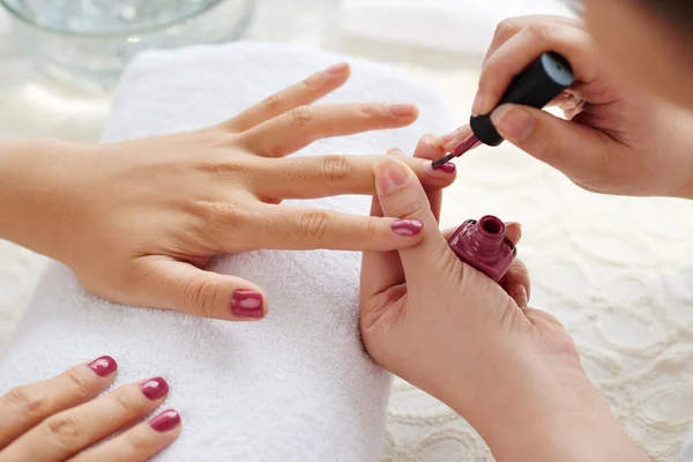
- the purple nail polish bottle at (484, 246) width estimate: 1 inch
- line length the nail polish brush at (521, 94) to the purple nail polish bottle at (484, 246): 3 inches
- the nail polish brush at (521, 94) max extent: 3 inches
